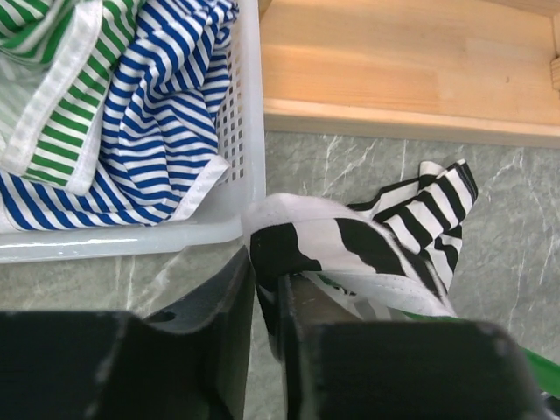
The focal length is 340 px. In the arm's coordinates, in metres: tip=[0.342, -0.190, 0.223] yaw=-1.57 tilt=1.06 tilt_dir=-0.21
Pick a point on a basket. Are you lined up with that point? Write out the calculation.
Basket: at (214, 223)
Where the gripper would land if it went straight down: (199, 256)
Gap right in the picture ~ -0.004 m
Gap up in the picture ~ 0.023 m
Picture right, in the arm's axes = (cos(yaw), sin(yaw)) = (cos(-1.57), sin(-1.57)) = (0.001, -1.000)
Picture up, in the arm's axes = (-sin(yaw), cos(yaw)) = (1.000, 0.001)
Move = gap right * picture right + gap up * picture up = -0.004 * (0.001, -1.000) + 0.023 * (1.000, 0.001) = (0.023, 0.004) m
Target = tip + move = (0.342, -0.190) + (0.023, 0.004) = (0.365, -0.186) m
Distance to move = sqrt(0.023**2 + 0.004**2) = 0.023 m
Lined up (within 0.02 m)? 0.023 >= 0.02, so no
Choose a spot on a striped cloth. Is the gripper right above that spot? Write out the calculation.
Striped cloth: at (160, 164)
Where the gripper would land if it went straight down: (199, 256)
Gap right in the picture ~ -0.044 m
Gap up in the picture ~ 0.061 m
Picture right, in the arm's axes = (cos(yaw), sin(yaw)) = (cos(-1.57), sin(-1.57)) = (0.001, -1.000)
Picture up, in the arm's axes = (-sin(yaw), cos(yaw)) = (1.000, 0.001)
Move = gap right * picture right + gap up * picture up = -0.044 * (0.001, -1.000) + 0.061 * (1.000, 0.001) = (0.061, 0.044) m
Target = tip + move = (0.342, -0.190) + (0.061, 0.044) = (0.403, -0.146) m
Distance to move = sqrt(0.061**2 + 0.044**2) = 0.075 m
Lined up (within 0.02 m)? 0.075 >= 0.02, so no
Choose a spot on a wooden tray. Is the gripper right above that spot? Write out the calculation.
Wooden tray: at (409, 69)
Where the gripper would land if it went straight down: (199, 256)
Gap right in the picture ~ 0.257 m
Gap up in the picture ~ 0.248 m
Picture right, in the arm's axes = (cos(yaw), sin(yaw)) = (cos(-1.57), sin(-1.57)) = (0.001, -1.000)
Picture up, in the arm's axes = (-sin(yaw), cos(yaw)) = (1.000, 0.001)
Move = gap right * picture right + gap up * picture up = 0.257 * (0.001, -1.000) + 0.248 * (1.000, 0.001) = (0.248, -0.257) m
Target = tip + move = (0.342, -0.190) + (0.248, -0.257) = (0.590, -0.447) m
Distance to move = sqrt(0.248**2 + (-0.257)**2) = 0.357 m
Lined up (within 0.02 m)? 0.357 >= 0.02, so no
